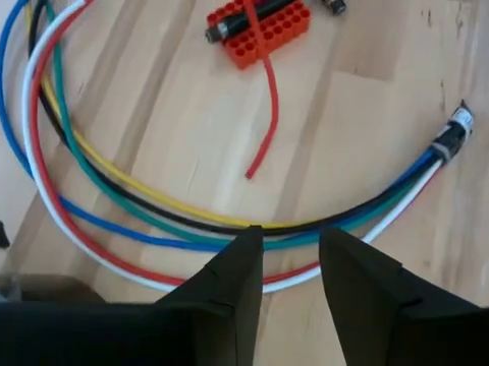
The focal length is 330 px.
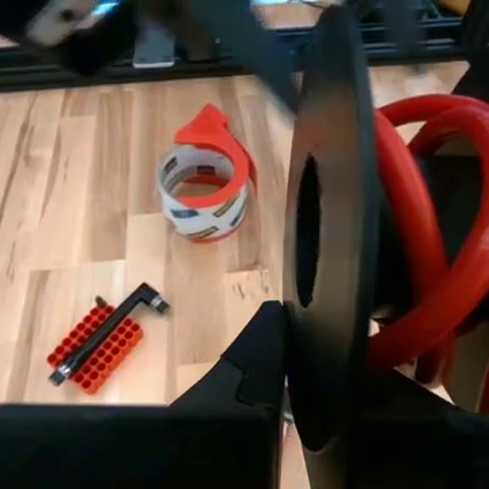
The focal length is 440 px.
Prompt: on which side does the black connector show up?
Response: left

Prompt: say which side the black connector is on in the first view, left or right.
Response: right

